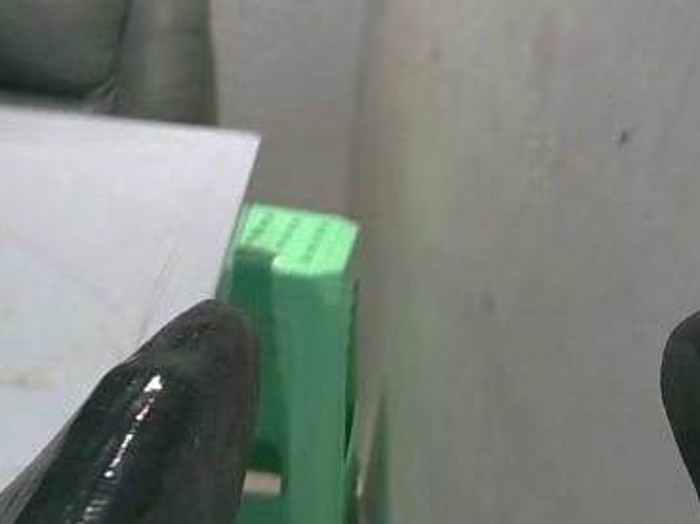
in the picture how much farther away point [494, 157] is than point [229, 425]
Answer: 0.582 meters
point [256, 168] vs point [536, 481], which is further away
Answer: point [256, 168]
What is the depth value of point [695, 82]?
Answer: 0.343 meters
